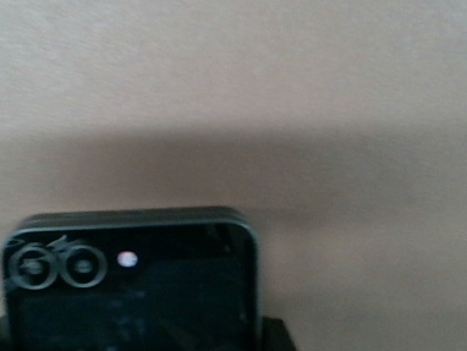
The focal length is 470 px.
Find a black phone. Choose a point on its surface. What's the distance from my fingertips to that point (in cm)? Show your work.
Where the fingertips would meet: pixel (145, 335), depth: about 16.4 cm
Black phone: pixel (133, 314), depth: about 13.1 cm
Forward = object depth - fingertip depth = 13.1 - 16.4 = -3.3 cm
Right of the fingertips: about -0.1 cm
Down from the fingertips: about -1.8 cm
Total distance = sqrt(forward^2 + right^2 + down^2) = sqrt((-3.3)^2 + (-0.1)^2 + (-1.8)^2) = 3.8 cm
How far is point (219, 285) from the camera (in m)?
0.132
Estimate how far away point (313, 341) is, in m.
0.150
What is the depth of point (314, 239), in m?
0.145
